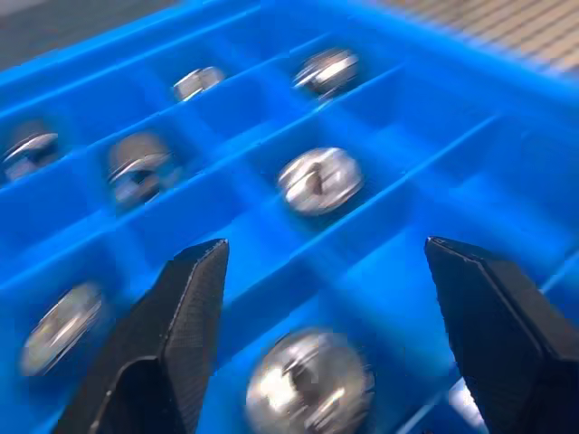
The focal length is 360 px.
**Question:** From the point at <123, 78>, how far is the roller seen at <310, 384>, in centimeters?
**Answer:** 19.6 centimeters

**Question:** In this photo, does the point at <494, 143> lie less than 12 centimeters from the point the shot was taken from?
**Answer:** no

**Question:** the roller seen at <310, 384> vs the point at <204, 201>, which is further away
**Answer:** the point at <204, 201>

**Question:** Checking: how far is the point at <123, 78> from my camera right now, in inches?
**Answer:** 8.1 inches

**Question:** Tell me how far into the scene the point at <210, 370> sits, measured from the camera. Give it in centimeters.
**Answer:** 8.2 centimeters

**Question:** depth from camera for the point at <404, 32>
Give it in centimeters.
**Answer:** 17.1 centimeters

